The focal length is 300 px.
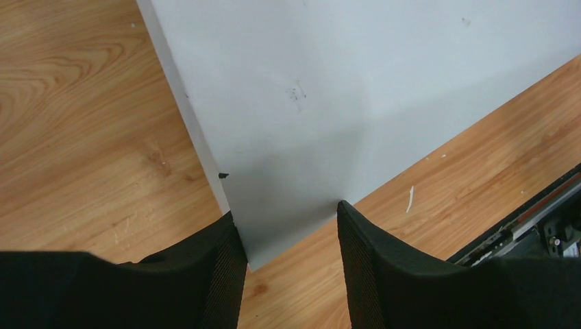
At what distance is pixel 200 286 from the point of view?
0.217 feet

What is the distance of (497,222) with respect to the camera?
16.73 inches

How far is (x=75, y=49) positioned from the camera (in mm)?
238

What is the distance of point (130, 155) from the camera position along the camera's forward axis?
10.27 inches

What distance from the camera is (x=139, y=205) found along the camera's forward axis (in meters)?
0.27

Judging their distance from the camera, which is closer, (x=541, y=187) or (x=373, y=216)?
(x=373, y=216)

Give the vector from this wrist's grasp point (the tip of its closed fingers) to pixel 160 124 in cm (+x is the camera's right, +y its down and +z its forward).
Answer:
(-12.1, -5.7, 11.6)

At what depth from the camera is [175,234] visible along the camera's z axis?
0.926 feet

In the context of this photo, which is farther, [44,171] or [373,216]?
[373,216]

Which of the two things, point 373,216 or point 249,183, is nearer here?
point 249,183

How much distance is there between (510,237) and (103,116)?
543 millimetres

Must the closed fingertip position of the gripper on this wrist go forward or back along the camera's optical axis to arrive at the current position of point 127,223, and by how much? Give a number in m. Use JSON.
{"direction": "forward", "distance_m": 0.118}

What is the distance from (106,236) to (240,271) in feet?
0.70

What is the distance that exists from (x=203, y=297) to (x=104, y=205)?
0.794ft

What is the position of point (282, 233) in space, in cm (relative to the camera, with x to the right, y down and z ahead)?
(-0.6, 3.0, 13.7)

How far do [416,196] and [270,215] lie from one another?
289mm

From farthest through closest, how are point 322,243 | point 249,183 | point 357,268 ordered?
1. point 322,243
2. point 249,183
3. point 357,268

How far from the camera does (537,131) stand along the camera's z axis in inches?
16.78

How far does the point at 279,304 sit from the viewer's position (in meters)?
0.33

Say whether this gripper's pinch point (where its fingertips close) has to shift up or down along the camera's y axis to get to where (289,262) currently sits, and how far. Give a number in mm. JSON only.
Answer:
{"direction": "down", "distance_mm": 85}

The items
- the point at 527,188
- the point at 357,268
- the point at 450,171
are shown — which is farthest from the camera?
the point at 527,188

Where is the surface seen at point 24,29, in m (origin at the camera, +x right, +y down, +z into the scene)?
(-0.209, -0.107, 0.226)

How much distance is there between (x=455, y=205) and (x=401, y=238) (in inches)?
3.62

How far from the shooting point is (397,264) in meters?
0.07

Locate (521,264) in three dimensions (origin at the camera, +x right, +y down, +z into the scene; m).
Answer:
(0.026, 0.011, 0.033)

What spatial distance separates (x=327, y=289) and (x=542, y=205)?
14.57 inches

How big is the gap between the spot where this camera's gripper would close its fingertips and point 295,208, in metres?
0.01
